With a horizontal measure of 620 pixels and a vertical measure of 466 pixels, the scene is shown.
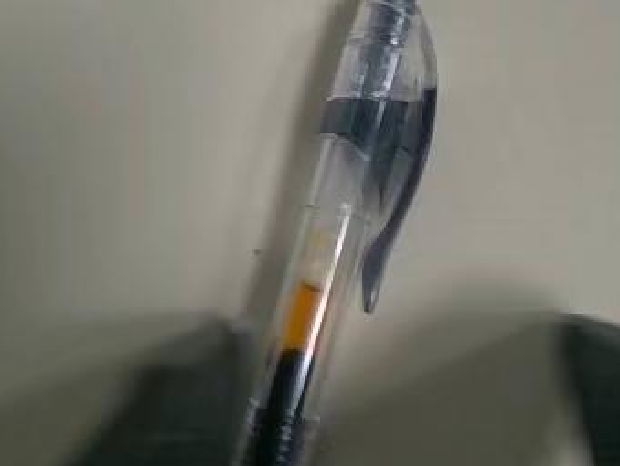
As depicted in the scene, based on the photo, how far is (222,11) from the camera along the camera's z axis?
120mm

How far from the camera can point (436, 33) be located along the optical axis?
12.0 cm

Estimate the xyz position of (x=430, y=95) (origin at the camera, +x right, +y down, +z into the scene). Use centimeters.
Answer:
(1.9, -2.2, 11.6)

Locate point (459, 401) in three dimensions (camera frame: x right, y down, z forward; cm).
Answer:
(2.3, 2.5, 10.6)

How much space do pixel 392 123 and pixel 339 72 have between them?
0.45 inches

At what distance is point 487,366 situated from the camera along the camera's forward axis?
108 mm

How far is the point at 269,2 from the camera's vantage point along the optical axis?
11.9 centimetres

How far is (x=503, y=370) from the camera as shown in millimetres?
108

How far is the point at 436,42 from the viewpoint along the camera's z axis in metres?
0.120

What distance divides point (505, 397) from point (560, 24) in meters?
0.063

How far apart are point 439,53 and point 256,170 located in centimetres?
3.6

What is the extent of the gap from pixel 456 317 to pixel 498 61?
43mm

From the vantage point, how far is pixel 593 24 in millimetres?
121

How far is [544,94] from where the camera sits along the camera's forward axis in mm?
119

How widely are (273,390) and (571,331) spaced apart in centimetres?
4.2

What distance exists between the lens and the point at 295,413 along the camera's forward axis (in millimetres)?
102

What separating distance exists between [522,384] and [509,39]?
0.057 metres

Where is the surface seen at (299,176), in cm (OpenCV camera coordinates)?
(-0.2, -0.9, 11.2)
